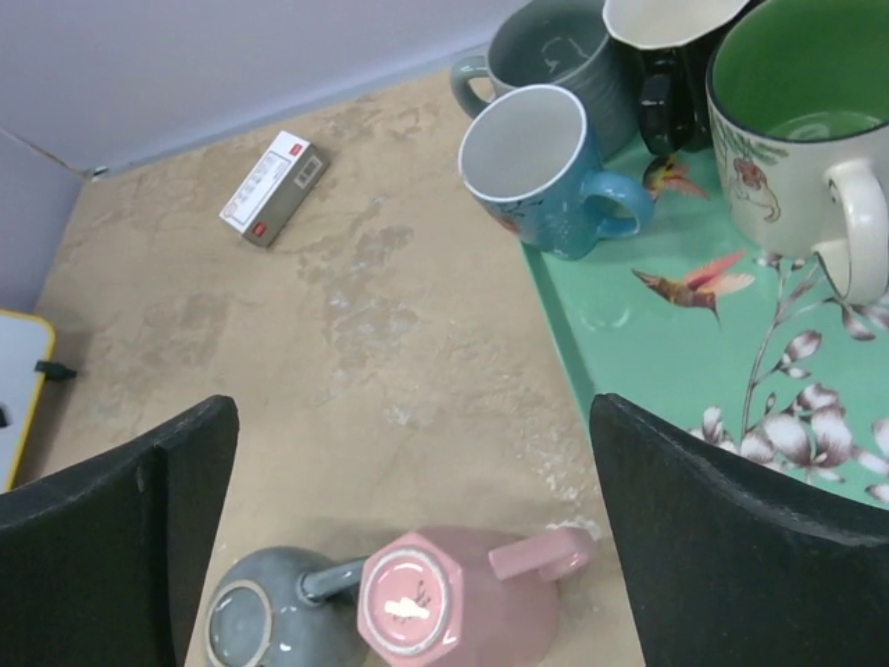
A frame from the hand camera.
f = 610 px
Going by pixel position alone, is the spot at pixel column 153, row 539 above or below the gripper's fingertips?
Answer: Below
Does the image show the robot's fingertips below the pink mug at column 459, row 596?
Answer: No
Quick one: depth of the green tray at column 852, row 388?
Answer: 12.5 in
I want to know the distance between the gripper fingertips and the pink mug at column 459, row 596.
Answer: 6.4 in
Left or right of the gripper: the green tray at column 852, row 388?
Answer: Right
